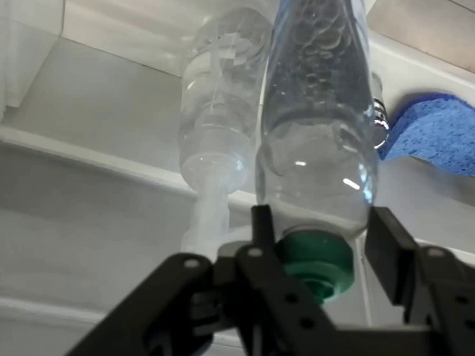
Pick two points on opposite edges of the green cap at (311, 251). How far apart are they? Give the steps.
Physical span: about 2.8 cm
Opposite edges: (292, 232), (348, 288)
Span in pixels = sqrt((348 - 292)^2 + (288 - 232)^2) = 79 px
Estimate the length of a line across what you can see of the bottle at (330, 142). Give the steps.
Physical span: about 4.6 cm
Opposite edges: (261, 138), (372, 145)
Span in pixels = sqrt((372 - 261)^2 + (145 - 138)^2) = 111 px
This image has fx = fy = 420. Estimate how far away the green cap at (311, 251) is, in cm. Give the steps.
Distance = focal length * physical span / span in pixels = 420 * 2.8 / 79 = 14.9 cm
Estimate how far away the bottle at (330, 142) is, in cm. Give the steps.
Distance = focal length * physical span / span in pixels = 420 * 4.6 / 111 = 17.4 cm
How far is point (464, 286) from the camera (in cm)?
10.2
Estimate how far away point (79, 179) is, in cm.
27.2
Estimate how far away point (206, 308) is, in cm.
11.7
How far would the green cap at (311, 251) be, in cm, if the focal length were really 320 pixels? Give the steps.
Distance = focal length * physical span / span in pixels = 320 * 2.8 / 79 = 11.3 cm
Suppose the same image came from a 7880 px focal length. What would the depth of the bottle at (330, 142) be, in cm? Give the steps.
Distance = focal length * physical span / span in pixels = 7880 * 4.6 / 111 = 326.6 cm
